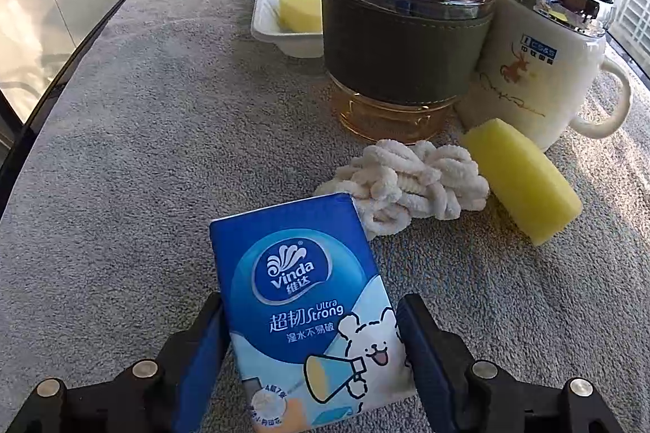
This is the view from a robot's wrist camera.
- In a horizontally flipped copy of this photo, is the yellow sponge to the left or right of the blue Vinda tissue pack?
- Left.
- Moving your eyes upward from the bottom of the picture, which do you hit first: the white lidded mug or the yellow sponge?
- The yellow sponge.
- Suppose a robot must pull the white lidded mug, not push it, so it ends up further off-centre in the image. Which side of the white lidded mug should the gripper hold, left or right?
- Right.
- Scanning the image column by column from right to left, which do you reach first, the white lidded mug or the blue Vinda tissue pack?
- The white lidded mug.
